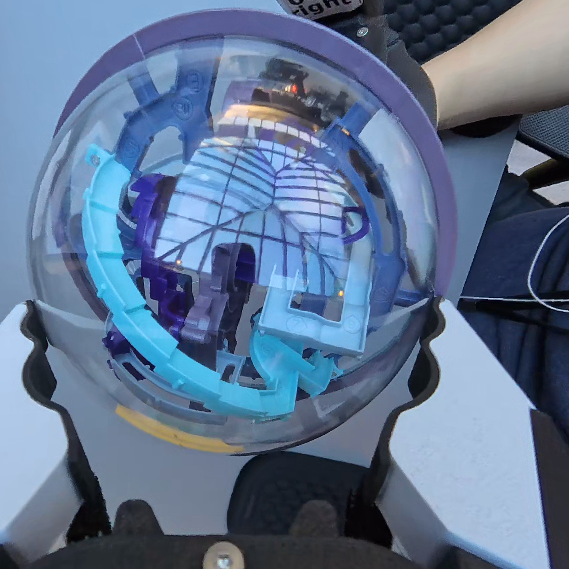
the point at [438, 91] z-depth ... 31 cm
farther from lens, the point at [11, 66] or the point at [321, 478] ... the point at [321, 478]
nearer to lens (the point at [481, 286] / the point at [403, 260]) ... the point at [403, 260]
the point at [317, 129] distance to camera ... 12 cm
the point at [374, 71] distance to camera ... 12 cm
